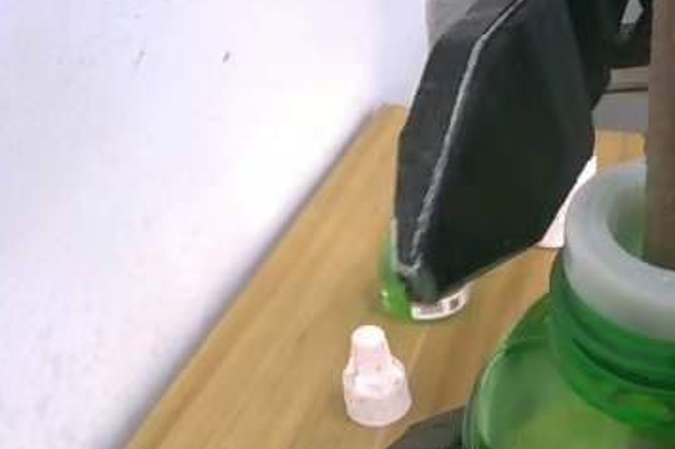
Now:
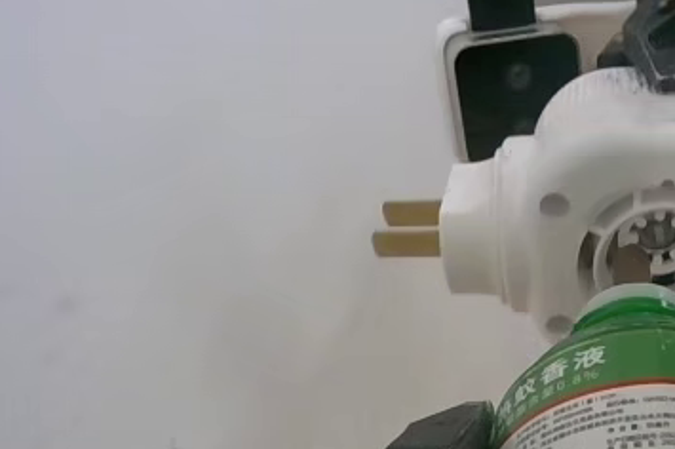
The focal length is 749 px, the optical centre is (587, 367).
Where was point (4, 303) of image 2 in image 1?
out of view
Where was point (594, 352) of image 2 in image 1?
moved
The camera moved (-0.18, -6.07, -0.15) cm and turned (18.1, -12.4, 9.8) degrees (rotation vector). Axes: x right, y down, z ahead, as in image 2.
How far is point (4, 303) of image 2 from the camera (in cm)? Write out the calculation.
Match in image 1: out of view, so can't triangulate
Depth by eye ≈ 28.3 cm
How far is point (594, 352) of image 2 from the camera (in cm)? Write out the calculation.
Match in image 1: it moved, so can't triangulate
Depth by eye ≈ 8.7 cm
